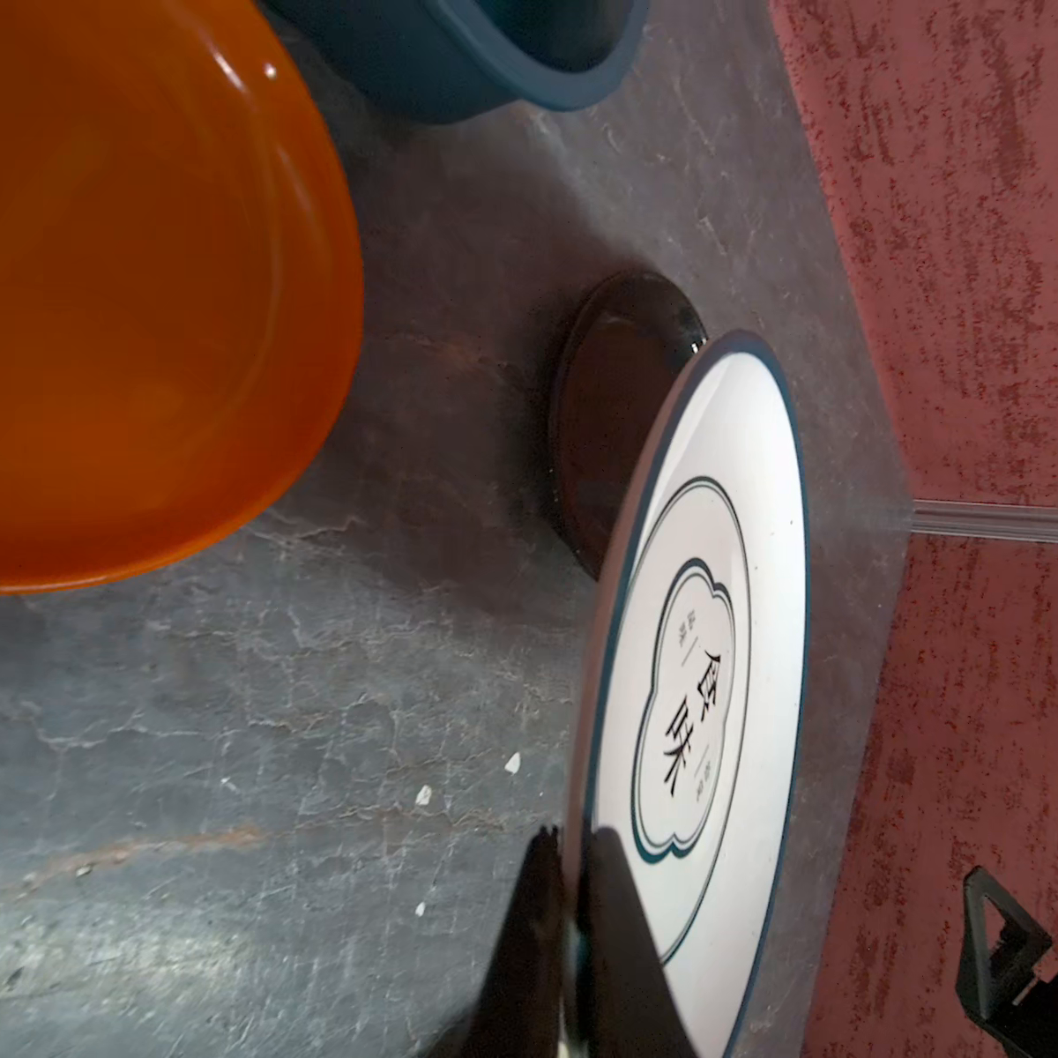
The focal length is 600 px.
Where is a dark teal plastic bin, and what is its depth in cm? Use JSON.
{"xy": [417, 46], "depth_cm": 15.6}
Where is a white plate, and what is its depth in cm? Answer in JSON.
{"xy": [699, 629], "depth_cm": 17.2}
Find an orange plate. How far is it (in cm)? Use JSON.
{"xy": [47, 255], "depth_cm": 13.5}
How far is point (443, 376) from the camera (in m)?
0.23
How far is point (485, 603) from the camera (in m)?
0.25
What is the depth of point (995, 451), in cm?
72.4
